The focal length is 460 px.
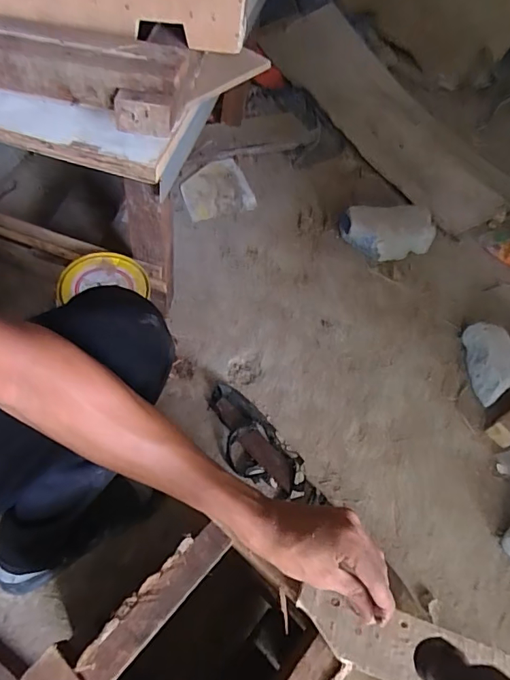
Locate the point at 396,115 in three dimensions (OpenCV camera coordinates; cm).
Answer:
(36.6, -59.9, 130.5)

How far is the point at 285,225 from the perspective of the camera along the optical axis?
1086mm

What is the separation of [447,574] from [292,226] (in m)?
0.742

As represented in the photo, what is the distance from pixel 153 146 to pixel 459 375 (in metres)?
0.766

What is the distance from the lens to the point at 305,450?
2.743ft

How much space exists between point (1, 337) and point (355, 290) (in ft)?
2.732

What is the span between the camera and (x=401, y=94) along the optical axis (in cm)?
128.7

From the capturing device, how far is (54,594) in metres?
0.631

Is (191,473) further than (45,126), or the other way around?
(45,126)

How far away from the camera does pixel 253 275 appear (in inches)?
40.14

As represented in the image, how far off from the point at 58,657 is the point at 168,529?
306 millimetres

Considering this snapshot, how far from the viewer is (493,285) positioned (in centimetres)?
112.9

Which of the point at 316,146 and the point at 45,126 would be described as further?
the point at 316,146

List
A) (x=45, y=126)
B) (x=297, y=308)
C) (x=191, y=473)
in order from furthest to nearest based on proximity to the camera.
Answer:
(x=297, y=308), (x=45, y=126), (x=191, y=473)

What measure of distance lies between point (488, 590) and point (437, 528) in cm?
10.9

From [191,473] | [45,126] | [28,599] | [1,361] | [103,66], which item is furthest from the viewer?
[28,599]

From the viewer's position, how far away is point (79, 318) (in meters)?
0.390

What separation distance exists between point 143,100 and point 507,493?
84.6 cm

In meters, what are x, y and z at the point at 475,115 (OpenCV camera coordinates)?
(0.689, -0.715, 1.587)

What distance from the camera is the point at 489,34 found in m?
1.575

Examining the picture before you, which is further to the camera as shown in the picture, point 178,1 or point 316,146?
point 316,146

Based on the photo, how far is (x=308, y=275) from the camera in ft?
3.425

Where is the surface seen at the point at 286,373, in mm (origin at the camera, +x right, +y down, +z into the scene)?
(54, 67, 905)
